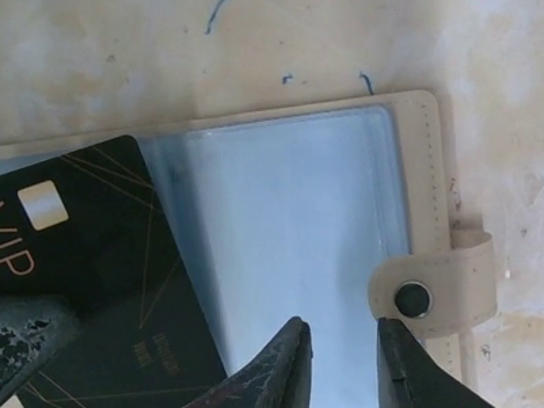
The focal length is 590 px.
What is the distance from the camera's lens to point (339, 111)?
6.70 inches

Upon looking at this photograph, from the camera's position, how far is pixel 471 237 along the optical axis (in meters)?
0.165

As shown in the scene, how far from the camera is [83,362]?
0.567 ft

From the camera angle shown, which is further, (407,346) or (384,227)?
(384,227)

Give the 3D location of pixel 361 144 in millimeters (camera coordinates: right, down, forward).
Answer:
(26, -17, 170)

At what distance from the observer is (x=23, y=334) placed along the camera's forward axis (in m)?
0.156

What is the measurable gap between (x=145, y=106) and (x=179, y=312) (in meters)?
0.065

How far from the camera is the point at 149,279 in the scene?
0.561ft

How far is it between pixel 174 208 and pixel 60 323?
49 millimetres

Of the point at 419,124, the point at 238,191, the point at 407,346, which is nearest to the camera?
the point at 407,346

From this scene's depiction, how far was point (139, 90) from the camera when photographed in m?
0.192

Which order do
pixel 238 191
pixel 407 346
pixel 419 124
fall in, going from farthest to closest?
pixel 238 191 > pixel 419 124 > pixel 407 346

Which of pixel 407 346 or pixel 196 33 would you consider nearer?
pixel 407 346

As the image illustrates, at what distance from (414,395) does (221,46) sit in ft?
0.408

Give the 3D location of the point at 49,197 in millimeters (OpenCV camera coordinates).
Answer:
(-56, -1, 160)

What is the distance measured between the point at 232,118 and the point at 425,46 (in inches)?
2.40

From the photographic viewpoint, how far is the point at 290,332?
13.1 centimetres

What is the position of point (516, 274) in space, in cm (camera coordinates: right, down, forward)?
(7.2, 2.1, 16.3)

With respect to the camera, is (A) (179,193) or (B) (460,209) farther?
(A) (179,193)

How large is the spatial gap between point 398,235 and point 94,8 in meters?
0.115

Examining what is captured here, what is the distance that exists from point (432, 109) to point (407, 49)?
0.058 feet

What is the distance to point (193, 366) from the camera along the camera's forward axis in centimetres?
17.8

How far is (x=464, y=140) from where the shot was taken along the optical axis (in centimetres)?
16.2
